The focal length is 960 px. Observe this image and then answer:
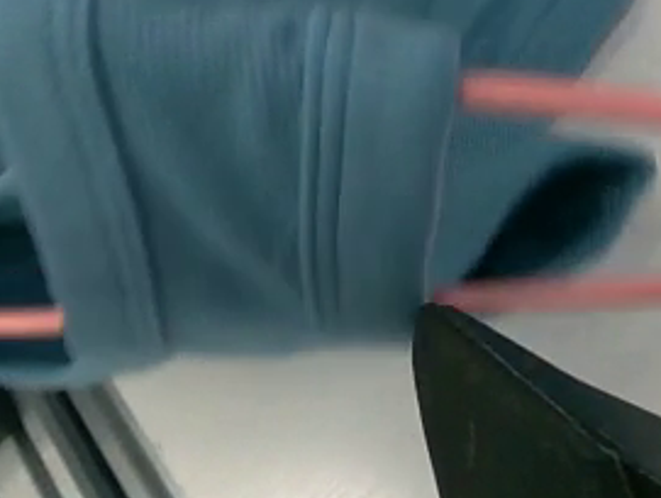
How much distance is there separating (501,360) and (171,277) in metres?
0.059

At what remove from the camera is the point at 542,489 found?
0.104 m

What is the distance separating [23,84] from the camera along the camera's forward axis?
5.50 inches

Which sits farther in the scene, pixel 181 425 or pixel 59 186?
pixel 181 425

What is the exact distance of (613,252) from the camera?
34.6 centimetres

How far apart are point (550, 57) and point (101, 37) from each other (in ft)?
0.834

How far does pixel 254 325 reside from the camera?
0.542ft

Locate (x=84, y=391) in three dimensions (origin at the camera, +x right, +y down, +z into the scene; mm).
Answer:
(-111, 65, 424)

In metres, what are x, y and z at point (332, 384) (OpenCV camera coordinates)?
(0.000, 0.052, 0.374)

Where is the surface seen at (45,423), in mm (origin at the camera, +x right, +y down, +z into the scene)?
(-129, 79, 423)

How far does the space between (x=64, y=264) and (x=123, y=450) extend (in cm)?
26.8

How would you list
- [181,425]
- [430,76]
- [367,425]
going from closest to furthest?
[430,76]
[367,425]
[181,425]

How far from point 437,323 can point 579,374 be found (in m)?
0.207

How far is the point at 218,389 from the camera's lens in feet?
1.288

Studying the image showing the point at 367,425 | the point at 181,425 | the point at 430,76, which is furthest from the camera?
the point at 181,425

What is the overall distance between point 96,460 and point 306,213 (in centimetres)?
29.2

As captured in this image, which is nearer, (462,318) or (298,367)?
(462,318)

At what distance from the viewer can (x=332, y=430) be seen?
0.368m

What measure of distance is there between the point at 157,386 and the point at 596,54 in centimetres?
21.8

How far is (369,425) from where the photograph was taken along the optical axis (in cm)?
36.3

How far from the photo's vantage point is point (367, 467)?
359mm

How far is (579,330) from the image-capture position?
1.127 ft
